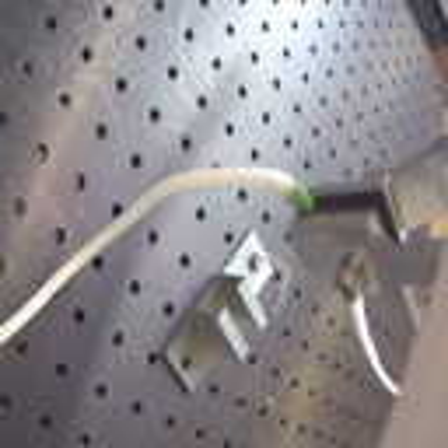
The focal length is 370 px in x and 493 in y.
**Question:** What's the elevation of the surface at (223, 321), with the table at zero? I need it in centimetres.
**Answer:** It's 2.9 cm up.

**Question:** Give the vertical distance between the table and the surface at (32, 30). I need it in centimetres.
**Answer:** Its height is 0.0 cm.

